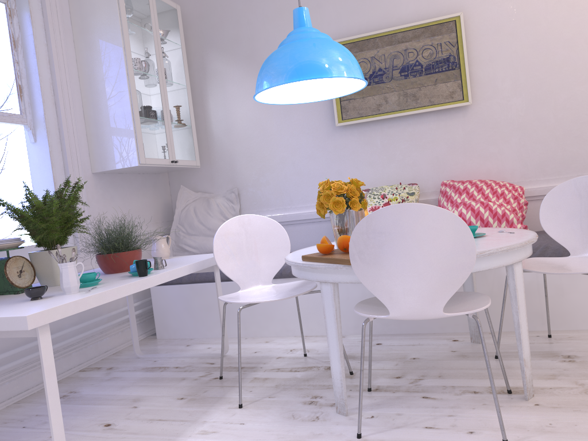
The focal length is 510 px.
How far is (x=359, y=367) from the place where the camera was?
2617 mm

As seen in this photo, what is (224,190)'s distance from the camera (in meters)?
4.25

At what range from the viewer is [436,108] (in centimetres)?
358

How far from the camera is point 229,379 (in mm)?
2665

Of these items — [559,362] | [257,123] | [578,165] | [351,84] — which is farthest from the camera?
[257,123]

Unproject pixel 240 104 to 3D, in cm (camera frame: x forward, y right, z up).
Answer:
(413, -44, 94)

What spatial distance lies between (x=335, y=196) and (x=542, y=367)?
1.24 m

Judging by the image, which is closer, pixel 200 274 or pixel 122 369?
pixel 122 369

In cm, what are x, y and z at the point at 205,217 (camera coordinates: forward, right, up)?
(412, -72, 2)

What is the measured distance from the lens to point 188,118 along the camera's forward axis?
405 cm

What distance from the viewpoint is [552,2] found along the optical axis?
11.0ft

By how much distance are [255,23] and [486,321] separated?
9.18 ft

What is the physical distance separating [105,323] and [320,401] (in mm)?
1895

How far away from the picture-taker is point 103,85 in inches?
135

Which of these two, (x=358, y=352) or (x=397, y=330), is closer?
(x=358, y=352)

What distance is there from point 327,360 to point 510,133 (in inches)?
79.5

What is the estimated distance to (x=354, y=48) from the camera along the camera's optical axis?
3.74 meters

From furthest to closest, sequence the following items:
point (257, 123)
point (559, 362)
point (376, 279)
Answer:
1. point (257, 123)
2. point (559, 362)
3. point (376, 279)

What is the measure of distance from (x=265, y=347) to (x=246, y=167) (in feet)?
5.23

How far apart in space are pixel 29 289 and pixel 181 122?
7.21 feet

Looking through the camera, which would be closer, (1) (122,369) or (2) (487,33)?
(1) (122,369)

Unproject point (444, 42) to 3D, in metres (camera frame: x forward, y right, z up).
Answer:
(3.53, 1.05, 1.23)

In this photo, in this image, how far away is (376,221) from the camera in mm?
1763
